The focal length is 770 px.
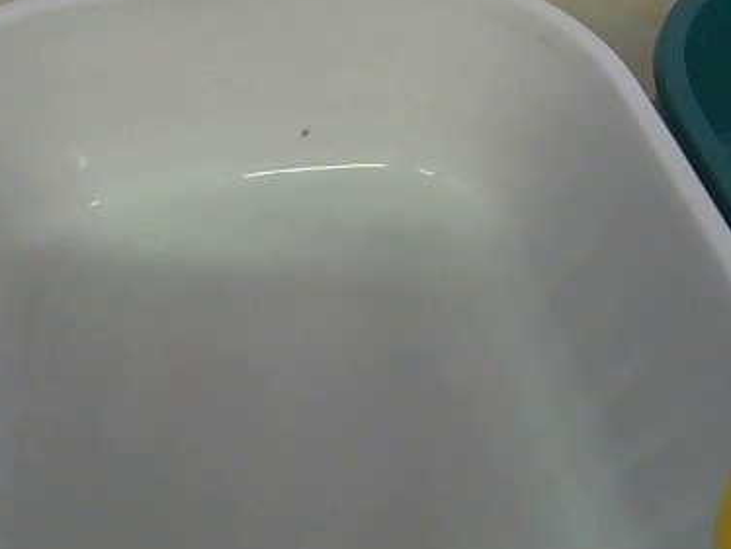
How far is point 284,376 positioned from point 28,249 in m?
0.072

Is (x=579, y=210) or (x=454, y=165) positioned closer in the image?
(x=579, y=210)

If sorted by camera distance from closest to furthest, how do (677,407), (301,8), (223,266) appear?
(677,407) → (301,8) → (223,266)

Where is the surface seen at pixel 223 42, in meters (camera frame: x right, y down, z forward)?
(-0.034, -0.056, 0.181)

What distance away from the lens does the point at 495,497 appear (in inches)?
7.07

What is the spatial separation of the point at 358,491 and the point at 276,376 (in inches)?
1.31

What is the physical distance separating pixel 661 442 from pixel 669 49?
86 mm

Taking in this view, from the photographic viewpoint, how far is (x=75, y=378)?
182 mm

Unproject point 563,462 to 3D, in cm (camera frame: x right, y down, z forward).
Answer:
(4.6, 4.3, 18.5)

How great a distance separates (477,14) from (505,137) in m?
0.033

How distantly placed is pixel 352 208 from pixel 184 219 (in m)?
0.046

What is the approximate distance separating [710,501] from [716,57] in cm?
11.5

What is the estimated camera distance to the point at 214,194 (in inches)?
8.25

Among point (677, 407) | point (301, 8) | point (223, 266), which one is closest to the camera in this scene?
point (677, 407)

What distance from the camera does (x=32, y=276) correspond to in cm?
18.9

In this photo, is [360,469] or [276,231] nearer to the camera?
[360,469]

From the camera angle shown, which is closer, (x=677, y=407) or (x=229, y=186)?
(x=677, y=407)

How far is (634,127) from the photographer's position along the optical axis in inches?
6.40

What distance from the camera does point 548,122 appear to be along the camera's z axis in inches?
7.31

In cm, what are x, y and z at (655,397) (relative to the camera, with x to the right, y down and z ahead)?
(6.1, 2.6, 16.6)

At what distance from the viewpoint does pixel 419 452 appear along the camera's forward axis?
7.20 inches

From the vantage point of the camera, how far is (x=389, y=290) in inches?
8.02

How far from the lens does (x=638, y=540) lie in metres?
0.173
